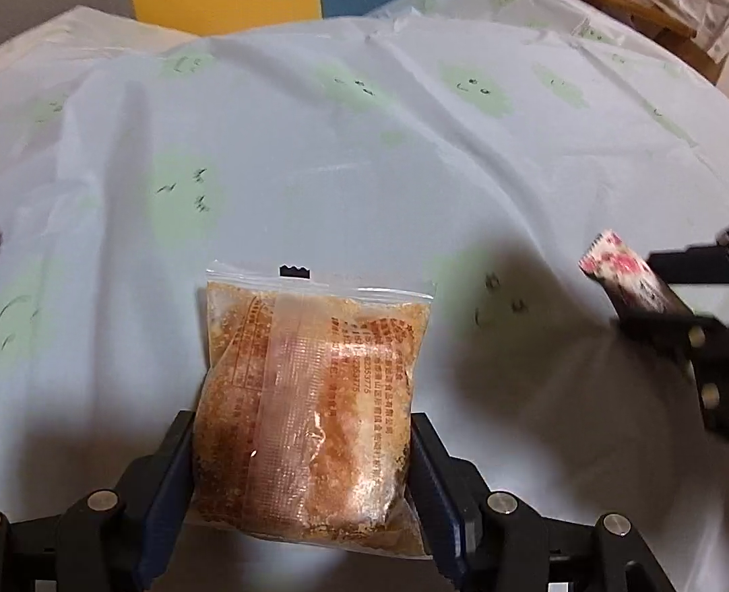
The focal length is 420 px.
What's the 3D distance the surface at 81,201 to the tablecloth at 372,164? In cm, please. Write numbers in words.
Sixteen centimetres.
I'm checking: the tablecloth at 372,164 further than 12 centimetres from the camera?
Yes.
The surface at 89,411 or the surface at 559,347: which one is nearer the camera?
The surface at 89,411.
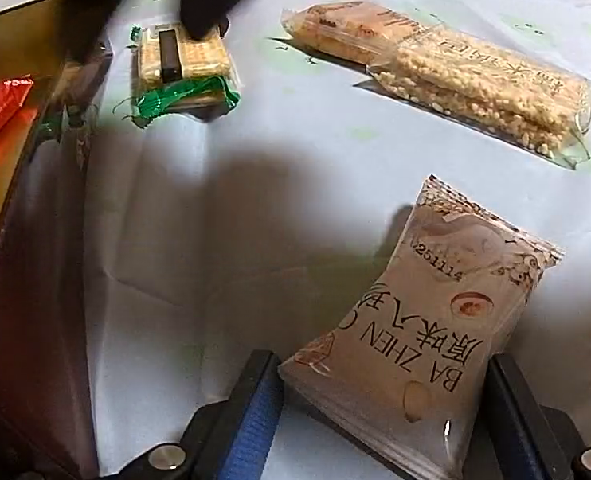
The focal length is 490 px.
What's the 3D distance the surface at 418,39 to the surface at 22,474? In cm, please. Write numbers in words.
Twenty-five centimetres.
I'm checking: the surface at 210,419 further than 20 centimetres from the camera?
No.
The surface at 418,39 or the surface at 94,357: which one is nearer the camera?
The surface at 94,357.
